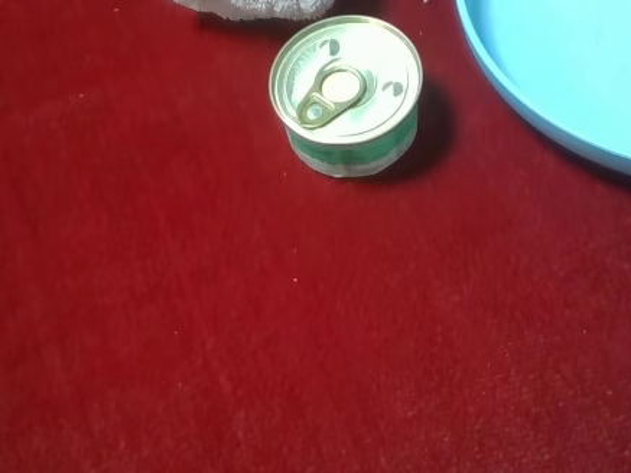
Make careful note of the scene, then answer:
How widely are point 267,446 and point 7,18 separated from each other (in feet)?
0.924

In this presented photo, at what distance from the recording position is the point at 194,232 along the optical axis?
0.410m

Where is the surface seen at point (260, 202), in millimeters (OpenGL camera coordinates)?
(-26, 16, -412)

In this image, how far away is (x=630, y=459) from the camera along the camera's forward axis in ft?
1.112

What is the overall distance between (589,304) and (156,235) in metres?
0.194

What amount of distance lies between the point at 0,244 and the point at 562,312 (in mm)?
261

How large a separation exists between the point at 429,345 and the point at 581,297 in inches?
2.57

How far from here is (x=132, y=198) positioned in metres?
0.422

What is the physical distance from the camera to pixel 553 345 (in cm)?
36.3

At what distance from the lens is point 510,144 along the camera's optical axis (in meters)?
0.409

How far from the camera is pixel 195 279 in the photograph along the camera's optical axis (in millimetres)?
400

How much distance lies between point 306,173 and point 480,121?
8.5cm

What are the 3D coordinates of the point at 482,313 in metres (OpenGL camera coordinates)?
(0.070, -0.032, -0.374)

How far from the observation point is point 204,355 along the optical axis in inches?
15.08

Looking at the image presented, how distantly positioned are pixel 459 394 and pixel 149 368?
0.133m

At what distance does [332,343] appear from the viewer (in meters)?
0.377

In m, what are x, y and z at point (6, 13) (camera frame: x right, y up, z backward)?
(-0.172, 0.124, -0.480)

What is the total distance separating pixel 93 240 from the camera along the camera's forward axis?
0.416 metres
